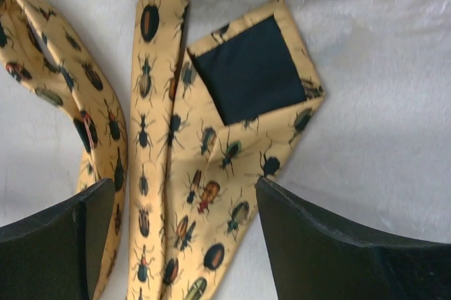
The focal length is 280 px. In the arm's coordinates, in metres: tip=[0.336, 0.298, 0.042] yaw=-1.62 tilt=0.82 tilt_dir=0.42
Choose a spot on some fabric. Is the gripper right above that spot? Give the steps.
Fabric: at (173, 246)
Going straight down, the gripper lands at: (206, 172)
Gap right in the image ~ -0.025 m
Gap up in the image ~ -0.058 m
Image right, in the arm's axes = (cos(yaw), sin(yaw)) = (cos(-1.62), sin(-1.62)) = (-0.049, -0.999)
Image up, in the arm's axes = (-sin(yaw), cos(yaw)) = (0.999, -0.049)
Move = gap right * image right + gap up * image up = -0.025 * (-0.049, -0.999) + (-0.058) * (0.999, -0.049) = (-0.057, 0.028) m
Target = tip + move = (0.336, 0.298) + (-0.057, 0.028) = (0.279, 0.326) m
Length of the move = sqrt((-0.057)**2 + 0.028**2) = 0.064 m
Lined up (within 0.02 m)? 0.064 >= 0.02, so no
